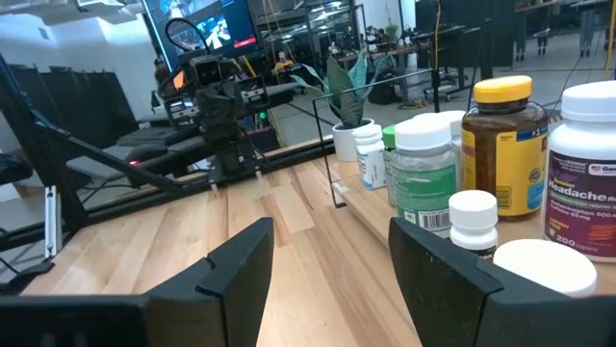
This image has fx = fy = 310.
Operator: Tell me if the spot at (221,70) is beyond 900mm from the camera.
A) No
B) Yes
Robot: A
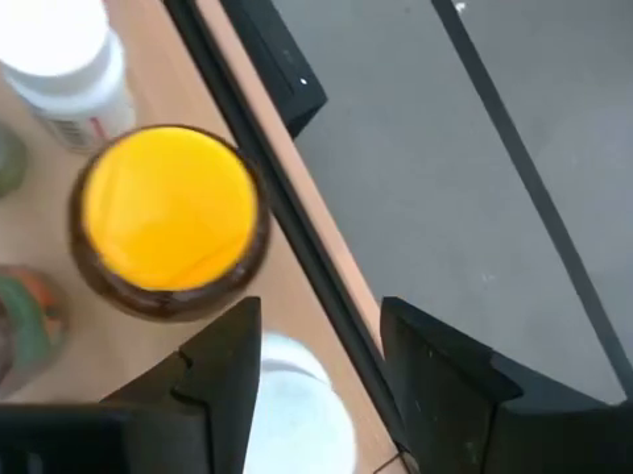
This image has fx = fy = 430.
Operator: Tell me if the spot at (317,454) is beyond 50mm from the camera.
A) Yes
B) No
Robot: A
